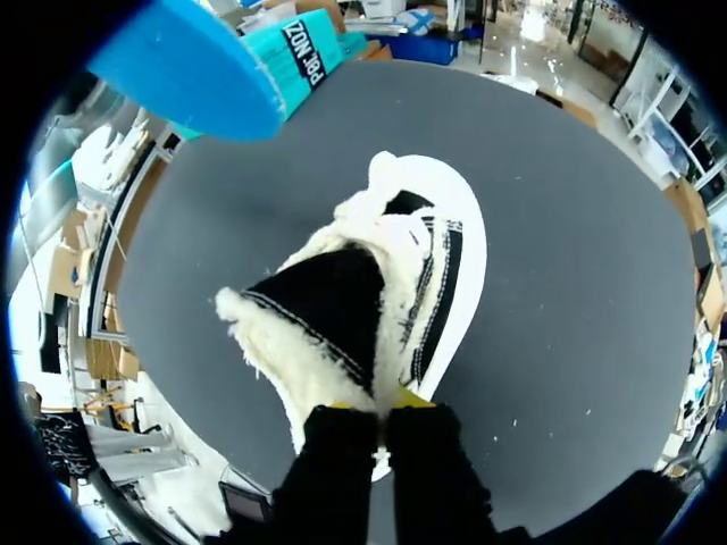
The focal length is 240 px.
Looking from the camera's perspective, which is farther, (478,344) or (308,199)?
(308,199)

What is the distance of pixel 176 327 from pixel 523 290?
42.7 centimetres

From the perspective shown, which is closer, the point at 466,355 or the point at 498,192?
the point at 466,355

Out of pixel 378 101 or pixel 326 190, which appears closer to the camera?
pixel 326 190

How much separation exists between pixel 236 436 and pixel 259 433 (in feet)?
0.133

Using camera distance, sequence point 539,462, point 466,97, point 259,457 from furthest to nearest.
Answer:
point 466,97 > point 259,457 > point 539,462

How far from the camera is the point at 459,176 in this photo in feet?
0.727

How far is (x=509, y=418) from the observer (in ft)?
0.562

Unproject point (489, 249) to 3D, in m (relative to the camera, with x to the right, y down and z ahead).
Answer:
(0.102, -0.039, 0.204)

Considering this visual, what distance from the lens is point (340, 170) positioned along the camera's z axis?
0.244 m

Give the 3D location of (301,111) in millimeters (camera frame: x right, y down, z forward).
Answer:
(-123, -282, 282)

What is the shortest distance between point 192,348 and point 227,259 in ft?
0.419

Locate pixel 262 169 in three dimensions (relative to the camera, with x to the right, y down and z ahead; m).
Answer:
(-0.158, -0.165, 0.266)

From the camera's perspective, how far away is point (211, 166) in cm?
29.5

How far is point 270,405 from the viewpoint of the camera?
0.205 meters

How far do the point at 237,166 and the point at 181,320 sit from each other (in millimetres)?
241

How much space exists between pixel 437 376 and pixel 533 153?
0.937ft

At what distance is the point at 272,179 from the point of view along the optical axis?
10.16 inches

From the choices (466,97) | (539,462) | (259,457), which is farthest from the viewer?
(466,97)

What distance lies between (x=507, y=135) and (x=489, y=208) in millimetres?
130

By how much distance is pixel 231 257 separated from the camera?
9.66 inches

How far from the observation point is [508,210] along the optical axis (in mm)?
208

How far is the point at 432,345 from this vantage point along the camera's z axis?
0.190 m
